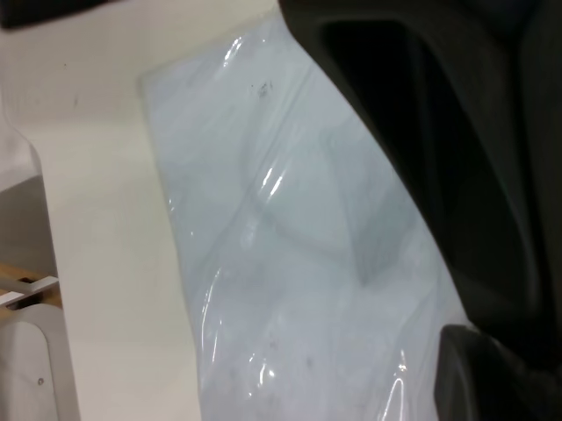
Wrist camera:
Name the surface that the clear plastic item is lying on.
a cream-white flat surface
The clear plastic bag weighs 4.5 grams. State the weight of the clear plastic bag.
4.5 grams
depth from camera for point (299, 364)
288 millimeters.
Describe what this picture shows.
A clear, shiny plastic bag lies flat on a cream-white surface, with black gripper parts close to the camera on the right.
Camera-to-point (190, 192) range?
341 millimeters.
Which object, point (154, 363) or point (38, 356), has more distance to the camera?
Point (38, 356).
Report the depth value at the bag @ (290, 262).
306 millimeters.
